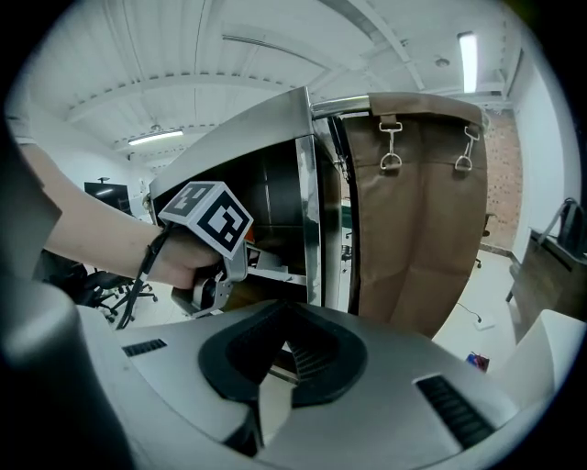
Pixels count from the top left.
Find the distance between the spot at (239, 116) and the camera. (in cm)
18.2 cm from the camera.
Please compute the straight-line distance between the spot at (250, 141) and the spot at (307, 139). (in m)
Just about 0.093 m.
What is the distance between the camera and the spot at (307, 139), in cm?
About 15.9 cm.
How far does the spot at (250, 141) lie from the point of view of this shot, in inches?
7.5 in or so.
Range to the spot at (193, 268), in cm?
Estimated at 14.3 cm.
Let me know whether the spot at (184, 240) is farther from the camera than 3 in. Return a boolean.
True
